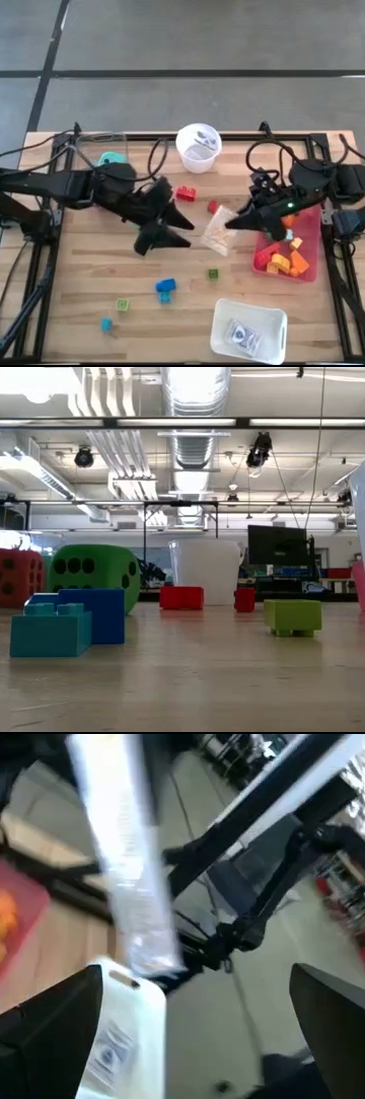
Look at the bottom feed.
The bag seen at (123, 846) — left of the gripper or not?
yes
Looking at this wrist-camera photo, should the end effector go up or down to be pointed right at the bag seen at (123, 846)? Tell me briefly.
The gripper should go up.
How much reach is still needed along the approach axis to get level with the bag seen at (123, 846)? Tell me briefly.
0.020 m.
